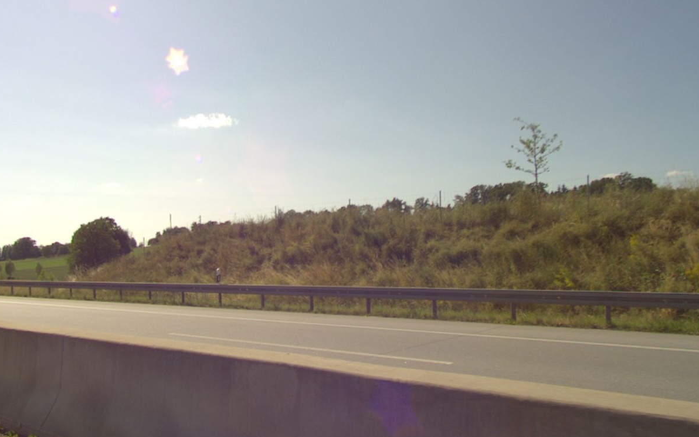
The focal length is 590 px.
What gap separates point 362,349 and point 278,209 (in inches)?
798

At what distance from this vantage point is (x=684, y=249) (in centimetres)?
1806

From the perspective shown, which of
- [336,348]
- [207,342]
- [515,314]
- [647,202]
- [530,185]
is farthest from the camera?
[530,185]

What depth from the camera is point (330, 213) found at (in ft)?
92.4

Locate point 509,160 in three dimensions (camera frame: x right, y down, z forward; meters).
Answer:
(7.27, -2.56, 28.92)

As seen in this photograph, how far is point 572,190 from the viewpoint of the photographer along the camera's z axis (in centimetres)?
2247

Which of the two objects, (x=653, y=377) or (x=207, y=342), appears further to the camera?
(x=207, y=342)

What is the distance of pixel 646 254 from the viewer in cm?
1808

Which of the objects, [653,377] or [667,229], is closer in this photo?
[653,377]

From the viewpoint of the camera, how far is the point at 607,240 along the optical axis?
19.5m

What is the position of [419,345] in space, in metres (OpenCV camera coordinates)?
(1.14, 2.07, 9.98)

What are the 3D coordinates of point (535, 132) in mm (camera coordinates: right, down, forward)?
(8249, -3734, 28602)

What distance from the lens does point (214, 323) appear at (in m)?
13.9

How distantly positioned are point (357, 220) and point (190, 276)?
819cm

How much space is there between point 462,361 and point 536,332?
4.56 m

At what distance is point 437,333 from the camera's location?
39.1 feet

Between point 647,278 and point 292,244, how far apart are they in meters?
14.4

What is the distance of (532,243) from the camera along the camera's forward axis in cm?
2021

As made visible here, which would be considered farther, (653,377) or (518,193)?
(518,193)

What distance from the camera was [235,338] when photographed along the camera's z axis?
10.9 metres

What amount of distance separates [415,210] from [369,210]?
8.46ft

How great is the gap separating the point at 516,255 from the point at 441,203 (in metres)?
5.05

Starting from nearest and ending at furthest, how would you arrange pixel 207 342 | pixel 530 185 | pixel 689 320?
pixel 207 342, pixel 689 320, pixel 530 185
